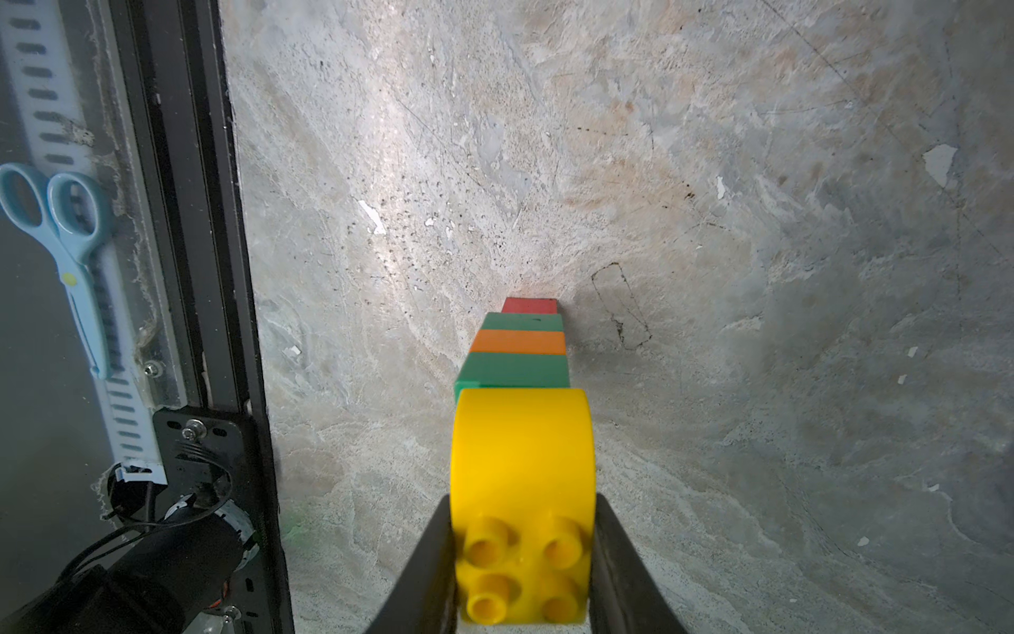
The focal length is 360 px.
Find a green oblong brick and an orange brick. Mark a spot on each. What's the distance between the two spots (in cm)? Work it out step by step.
Green oblong brick: pixel (491, 368), depth ≈ 10.5 cm
Orange brick: pixel (523, 342), depth ≈ 12.3 cm
Difference across the image ≈ 1.1 cm
Depth difference = 12.3 − 10.5 = 1.8 cm
Total distance = √(difference across the image² + depth difference²) = √(1.1² + 1.8²) = 2.1 cm
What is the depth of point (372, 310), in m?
0.238
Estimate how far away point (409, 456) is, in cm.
27.1
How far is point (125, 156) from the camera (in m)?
0.214
